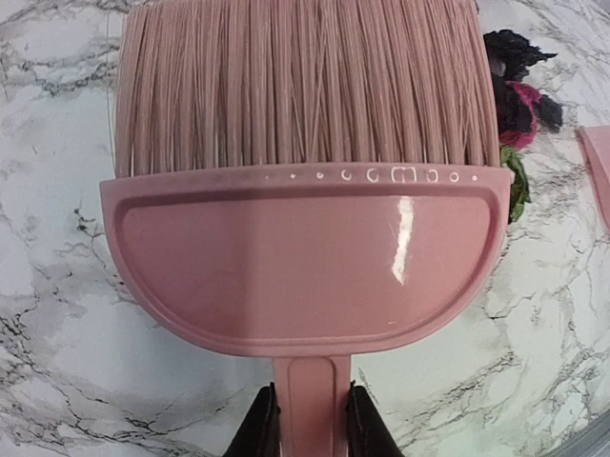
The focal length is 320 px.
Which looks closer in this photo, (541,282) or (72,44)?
(72,44)

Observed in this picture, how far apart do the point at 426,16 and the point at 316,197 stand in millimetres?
64

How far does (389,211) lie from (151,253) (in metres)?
0.064

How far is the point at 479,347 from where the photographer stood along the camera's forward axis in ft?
0.624

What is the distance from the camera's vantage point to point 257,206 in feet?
0.255

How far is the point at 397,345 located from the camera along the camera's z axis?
8.4 centimetres

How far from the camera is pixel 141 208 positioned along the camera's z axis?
0.255ft

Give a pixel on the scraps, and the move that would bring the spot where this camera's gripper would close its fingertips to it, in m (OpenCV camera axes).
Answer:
(515, 106), offset (0.140, -0.142, 0.086)

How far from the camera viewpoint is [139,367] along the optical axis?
0.145m

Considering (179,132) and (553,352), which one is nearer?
(179,132)

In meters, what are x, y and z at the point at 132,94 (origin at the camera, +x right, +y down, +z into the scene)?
(-0.051, -0.040, 0.076)

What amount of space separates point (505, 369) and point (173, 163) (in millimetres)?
245

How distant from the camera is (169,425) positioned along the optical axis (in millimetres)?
144

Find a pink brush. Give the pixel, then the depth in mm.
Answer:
(305, 258), 80 mm

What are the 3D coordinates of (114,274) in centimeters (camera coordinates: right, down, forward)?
(-10.4, 2.1, 14.8)

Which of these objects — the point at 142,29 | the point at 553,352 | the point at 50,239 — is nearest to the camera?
the point at 142,29

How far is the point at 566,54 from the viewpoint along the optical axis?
0.889 ft

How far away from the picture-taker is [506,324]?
19.8 centimetres

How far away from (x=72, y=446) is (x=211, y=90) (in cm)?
20.9
